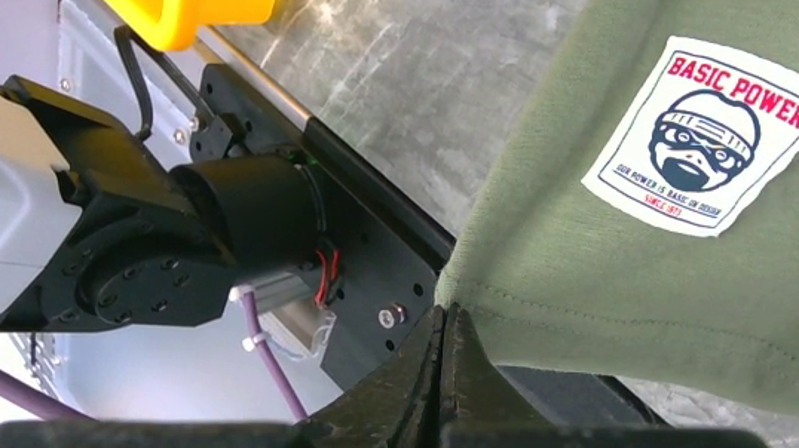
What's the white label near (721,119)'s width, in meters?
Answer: 0.046 meters.
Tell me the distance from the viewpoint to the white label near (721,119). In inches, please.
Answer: 6.7 inches.
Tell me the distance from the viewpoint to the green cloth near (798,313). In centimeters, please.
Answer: 18.0 centimeters.
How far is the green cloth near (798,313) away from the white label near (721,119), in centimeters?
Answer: 6.5 centimeters.
